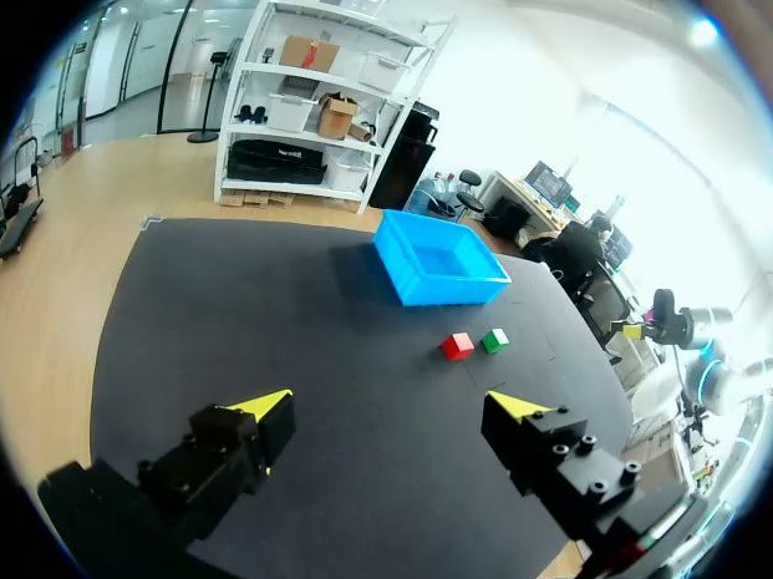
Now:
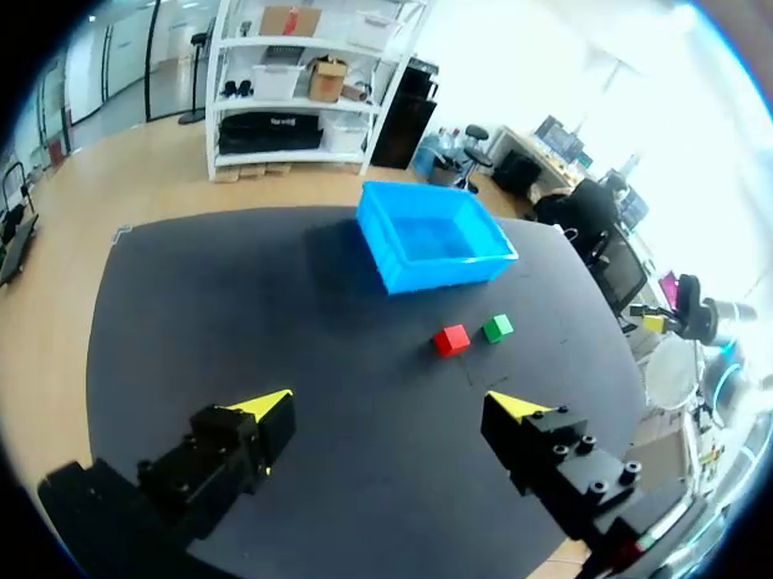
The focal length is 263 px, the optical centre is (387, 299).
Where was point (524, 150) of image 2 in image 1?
[514, 195]
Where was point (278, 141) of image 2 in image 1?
[283, 172]
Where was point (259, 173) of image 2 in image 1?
[262, 202]
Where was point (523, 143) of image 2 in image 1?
[513, 189]
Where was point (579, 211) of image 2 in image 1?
[565, 252]
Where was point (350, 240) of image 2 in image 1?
[367, 260]
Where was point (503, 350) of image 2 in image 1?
[500, 361]
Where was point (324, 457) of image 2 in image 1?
[346, 442]
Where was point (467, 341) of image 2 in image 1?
[471, 346]
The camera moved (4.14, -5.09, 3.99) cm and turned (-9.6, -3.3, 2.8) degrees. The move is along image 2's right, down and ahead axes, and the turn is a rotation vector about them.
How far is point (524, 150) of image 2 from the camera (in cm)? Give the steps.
Match in image 1: (514, 195)
Lens distortion: too large to triangulate
Estimated depth ≈ 230.8 cm
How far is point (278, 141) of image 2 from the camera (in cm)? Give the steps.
Match in image 1: (283, 172)
Lens distortion: too large to triangulate
Estimated depth ≈ 136.0 cm
